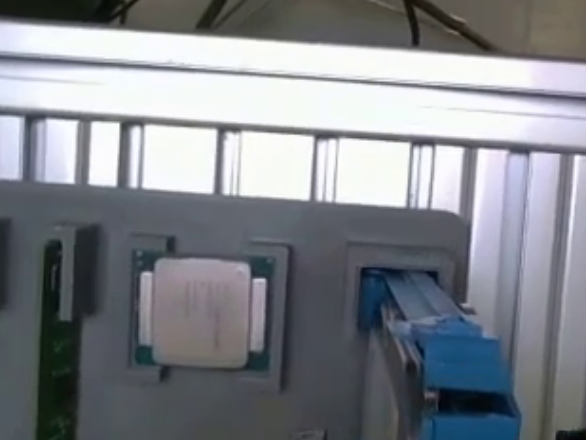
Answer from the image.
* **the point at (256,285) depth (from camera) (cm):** 29.0
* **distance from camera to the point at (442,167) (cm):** 30.1
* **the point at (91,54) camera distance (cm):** 31.0
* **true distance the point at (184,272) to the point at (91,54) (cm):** 9.7
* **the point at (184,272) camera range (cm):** 29.2
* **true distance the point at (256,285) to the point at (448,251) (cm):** 7.7
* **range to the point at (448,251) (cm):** 29.5
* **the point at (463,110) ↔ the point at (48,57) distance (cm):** 17.0
